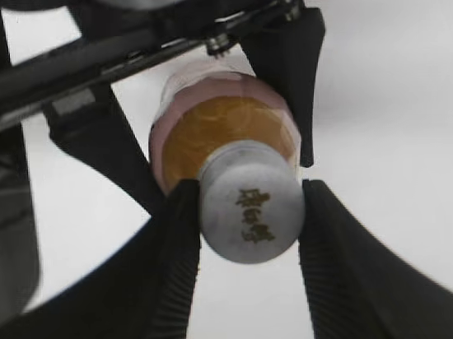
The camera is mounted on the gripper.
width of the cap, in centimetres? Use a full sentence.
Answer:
To grasp the cap, the gripper must open about 2.7 centimeters.
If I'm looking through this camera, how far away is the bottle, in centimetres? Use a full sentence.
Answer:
The bottle has a depth from the camera of 14.2 centimeters.
